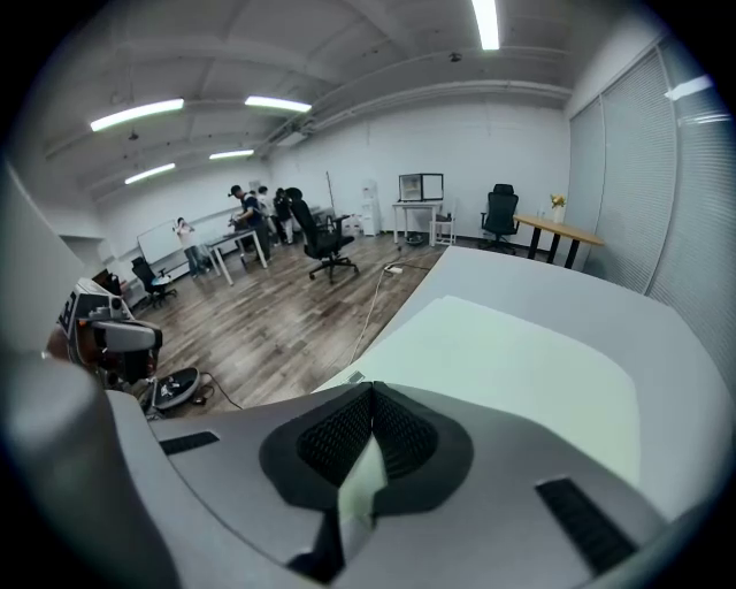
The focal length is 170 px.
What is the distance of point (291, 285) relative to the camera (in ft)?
6.855

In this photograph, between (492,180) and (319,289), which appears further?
(492,180)

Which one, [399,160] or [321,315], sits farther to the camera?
[399,160]

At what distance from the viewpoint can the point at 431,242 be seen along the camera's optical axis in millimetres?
2838

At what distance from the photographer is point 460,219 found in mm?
2888

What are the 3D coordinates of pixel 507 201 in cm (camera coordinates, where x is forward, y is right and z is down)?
(214.4, 211.8, -149.6)

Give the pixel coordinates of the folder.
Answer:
[518, 357]

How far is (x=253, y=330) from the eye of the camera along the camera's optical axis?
1420mm

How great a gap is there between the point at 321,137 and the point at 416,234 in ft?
11.335

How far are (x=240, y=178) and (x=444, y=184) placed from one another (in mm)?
5755

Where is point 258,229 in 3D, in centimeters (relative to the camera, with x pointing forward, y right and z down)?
(284.9, -218.7, -128.1)

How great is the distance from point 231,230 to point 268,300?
14.663 feet

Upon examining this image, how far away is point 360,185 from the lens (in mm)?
3572

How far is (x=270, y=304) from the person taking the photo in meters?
1.769

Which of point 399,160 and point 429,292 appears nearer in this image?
point 429,292

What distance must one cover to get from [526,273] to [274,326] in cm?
173.3

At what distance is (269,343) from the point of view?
1275 mm

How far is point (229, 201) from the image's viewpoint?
397.5cm
